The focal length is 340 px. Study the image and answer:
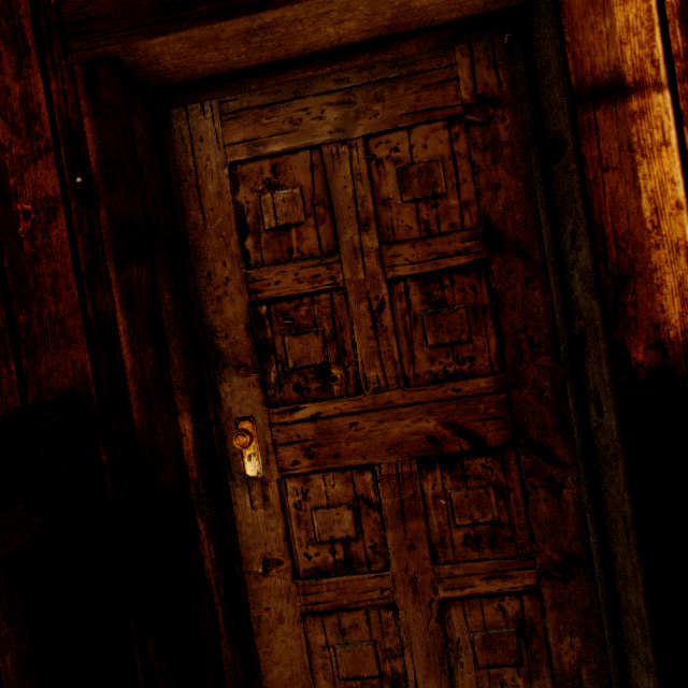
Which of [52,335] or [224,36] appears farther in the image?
[52,335]

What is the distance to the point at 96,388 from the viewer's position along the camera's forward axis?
0.84m

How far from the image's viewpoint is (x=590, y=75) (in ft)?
2.37

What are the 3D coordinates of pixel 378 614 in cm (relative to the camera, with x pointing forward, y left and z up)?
(95, -10, -75)

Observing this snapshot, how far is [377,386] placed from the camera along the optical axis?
0.94m

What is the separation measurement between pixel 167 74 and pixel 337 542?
1.31 m

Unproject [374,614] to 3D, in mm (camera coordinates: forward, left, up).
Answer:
(954, -85, -750)

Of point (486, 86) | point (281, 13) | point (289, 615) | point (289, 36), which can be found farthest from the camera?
point (289, 615)

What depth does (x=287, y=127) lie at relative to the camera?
37.1 inches

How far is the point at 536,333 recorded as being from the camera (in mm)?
905

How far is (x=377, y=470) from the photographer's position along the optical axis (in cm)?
94

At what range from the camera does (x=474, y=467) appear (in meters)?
0.92

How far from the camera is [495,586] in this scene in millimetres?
928

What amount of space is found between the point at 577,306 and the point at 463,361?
0.29m

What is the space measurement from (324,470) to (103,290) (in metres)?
0.72

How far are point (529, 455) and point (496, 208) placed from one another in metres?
0.66

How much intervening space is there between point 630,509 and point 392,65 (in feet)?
4.01

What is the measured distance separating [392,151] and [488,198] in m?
0.28

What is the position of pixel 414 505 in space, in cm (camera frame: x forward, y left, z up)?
(94, -19, -44)

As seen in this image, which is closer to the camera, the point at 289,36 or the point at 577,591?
the point at 289,36

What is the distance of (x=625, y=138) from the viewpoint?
72 cm

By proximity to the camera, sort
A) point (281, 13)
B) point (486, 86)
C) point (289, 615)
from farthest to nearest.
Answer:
point (289, 615), point (486, 86), point (281, 13)

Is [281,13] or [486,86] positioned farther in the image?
[486,86]
